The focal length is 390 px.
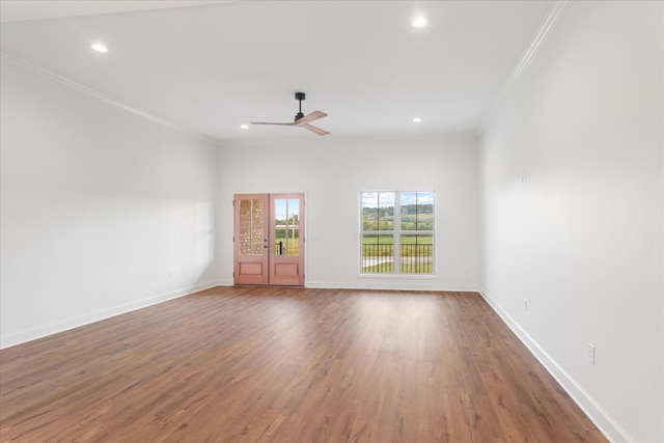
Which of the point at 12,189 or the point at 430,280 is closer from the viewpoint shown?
the point at 12,189

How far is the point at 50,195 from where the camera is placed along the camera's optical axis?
15.1ft

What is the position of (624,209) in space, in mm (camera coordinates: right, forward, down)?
(1624, 2164, -69)

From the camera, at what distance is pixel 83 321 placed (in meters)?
5.00

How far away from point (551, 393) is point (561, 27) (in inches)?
111

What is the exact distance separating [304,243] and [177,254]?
249cm

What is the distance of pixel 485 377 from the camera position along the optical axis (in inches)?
128

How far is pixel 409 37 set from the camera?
3.65 metres

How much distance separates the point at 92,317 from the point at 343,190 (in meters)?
4.89

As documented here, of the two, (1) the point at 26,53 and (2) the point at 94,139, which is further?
(2) the point at 94,139

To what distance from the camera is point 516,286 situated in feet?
15.0

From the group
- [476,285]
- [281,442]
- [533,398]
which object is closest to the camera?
[281,442]

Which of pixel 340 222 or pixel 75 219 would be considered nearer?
pixel 75 219

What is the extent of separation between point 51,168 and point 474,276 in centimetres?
699

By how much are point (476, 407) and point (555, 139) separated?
2.21 m

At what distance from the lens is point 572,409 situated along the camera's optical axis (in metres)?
2.66

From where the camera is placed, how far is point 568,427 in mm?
2412

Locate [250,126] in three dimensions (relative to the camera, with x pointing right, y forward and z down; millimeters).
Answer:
(-1475, 7051, -1729)

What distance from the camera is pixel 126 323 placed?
16.8 feet

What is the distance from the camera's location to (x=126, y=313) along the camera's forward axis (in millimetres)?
5645

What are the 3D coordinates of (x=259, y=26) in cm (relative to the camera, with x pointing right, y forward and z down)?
(-64, 347, -174)

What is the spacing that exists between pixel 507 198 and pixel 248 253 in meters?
5.39

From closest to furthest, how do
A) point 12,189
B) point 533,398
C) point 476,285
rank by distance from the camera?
point 533,398, point 12,189, point 476,285
